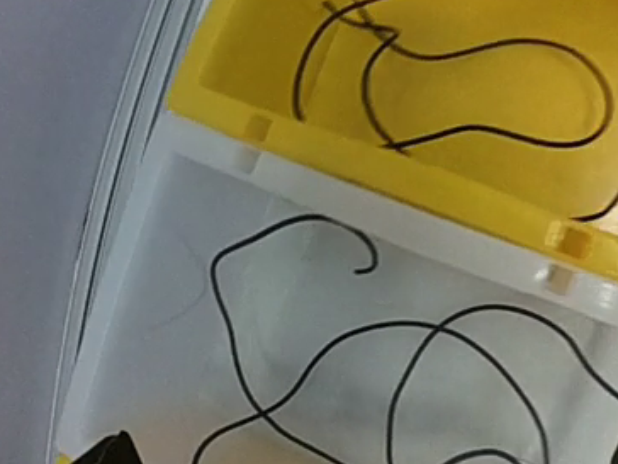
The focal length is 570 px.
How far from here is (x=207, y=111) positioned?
16.3cm

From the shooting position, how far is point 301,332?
230mm

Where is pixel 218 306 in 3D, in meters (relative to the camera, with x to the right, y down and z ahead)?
(-0.037, 0.030, 0.229)

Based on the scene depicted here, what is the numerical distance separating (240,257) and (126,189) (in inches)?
4.37

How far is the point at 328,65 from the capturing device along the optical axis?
0.743 ft

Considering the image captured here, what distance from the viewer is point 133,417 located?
0.186m

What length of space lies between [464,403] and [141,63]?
0.842 ft

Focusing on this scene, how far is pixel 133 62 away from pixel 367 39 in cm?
16.7

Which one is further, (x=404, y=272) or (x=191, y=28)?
(x=191, y=28)

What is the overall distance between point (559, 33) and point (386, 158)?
111mm

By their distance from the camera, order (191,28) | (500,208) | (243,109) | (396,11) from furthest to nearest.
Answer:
(191,28) > (396,11) > (243,109) > (500,208)

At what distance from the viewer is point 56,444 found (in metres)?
0.177

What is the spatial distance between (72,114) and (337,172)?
0.210 meters

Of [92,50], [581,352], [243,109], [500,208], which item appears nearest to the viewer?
[500,208]

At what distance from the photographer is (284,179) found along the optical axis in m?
0.155

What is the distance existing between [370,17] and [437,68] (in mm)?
36

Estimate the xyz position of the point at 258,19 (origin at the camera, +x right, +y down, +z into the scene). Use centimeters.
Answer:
(-1.7, -6.7, 17.4)

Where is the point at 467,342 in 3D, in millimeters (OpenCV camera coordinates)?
(59, 42, 209)

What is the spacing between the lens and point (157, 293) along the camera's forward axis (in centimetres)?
18.6

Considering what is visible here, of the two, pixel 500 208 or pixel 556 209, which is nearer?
pixel 500 208

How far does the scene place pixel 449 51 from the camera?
21.4 centimetres

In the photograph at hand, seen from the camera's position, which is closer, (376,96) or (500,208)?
(500,208)

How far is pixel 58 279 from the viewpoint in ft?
1.054
